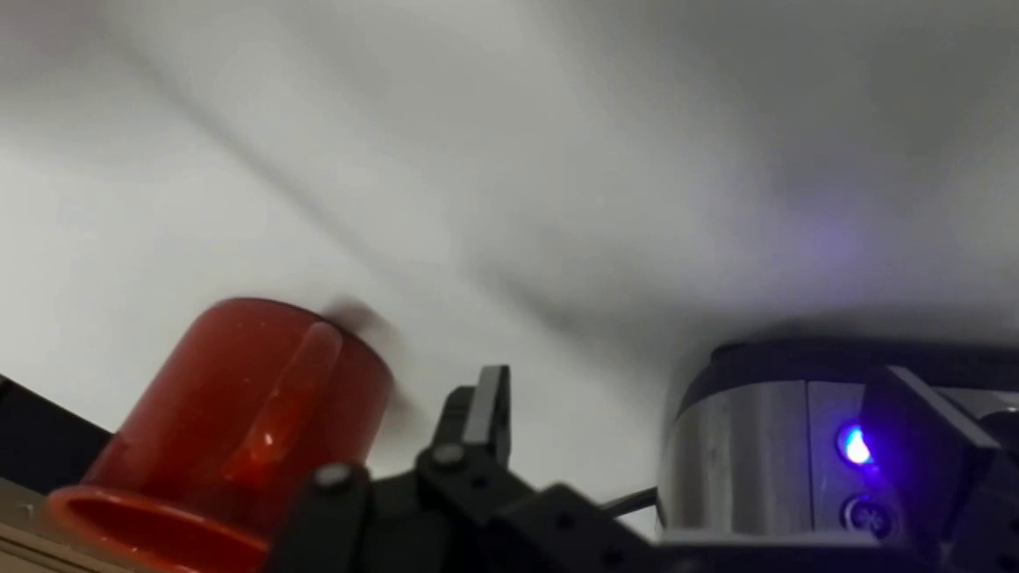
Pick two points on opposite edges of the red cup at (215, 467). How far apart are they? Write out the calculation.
Real size ≈ 11.7 cm
Endpoints: (139, 561), (334, 323)
Size in the image = √((334 − 139)² + (561 − 323)²) = 308 px
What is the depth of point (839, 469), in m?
0.160
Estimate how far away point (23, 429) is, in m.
0.624
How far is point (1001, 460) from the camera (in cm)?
11.6
